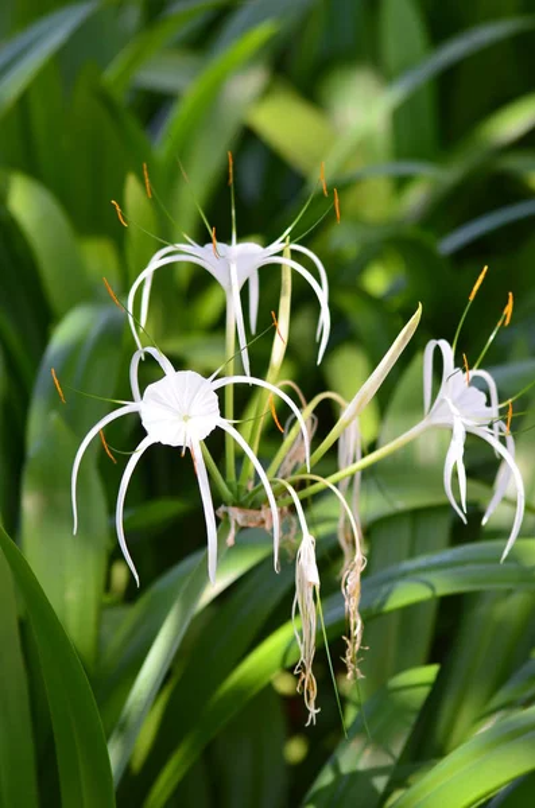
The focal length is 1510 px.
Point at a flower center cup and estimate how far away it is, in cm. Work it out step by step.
Position in the image: (179, 408)
Opposite edges: (143, 423), (216, 395)
Size in the image = √((216 − 143)² + (423 − 395)²) = 78 px
True size ≈ 4.1 cm
Distance = focal length × true size ÷ size in the image = 1510 × 4.1 ÷ 78 = 79.4 cm
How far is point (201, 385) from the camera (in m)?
0.78
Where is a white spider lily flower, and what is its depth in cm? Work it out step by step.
Position in the image: (306, 610)
Opposite edges: (285, 481), (309, 723)
Size in the image = √((309 − 285)² + (723 − 481)²) = 243 px
True size ≈ 13.5 cm
Distance = focal length × true size ÷ size in the image = 1510 × 13.5 ÷ 243 = 83.9 cm
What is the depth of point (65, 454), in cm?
111.8
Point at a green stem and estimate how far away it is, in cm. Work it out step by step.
Position in the image: (272, 364)
Opposite edges: (245, 482), (289, 251)
Size in the image = √((289 − 245)² + (482 − 251)²) = 235 px
True size ≈ 13.7 cm
Distance = focal length × true size ÷ size in the image = 1510 × 13.7 ÷ 235 = 88.0 cm
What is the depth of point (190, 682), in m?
1.16
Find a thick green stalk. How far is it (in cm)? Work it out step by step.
Position in the image: (229, 388)
Opposite edges: (229, 295), (229, 481)
Size in the image = 481 − 295 = 186 px
True size ≈ 10.8 cm
Distance = focal length × true size ÷ size in the image = 1510 × 10.8 ÷ 186 = 87.7 cm
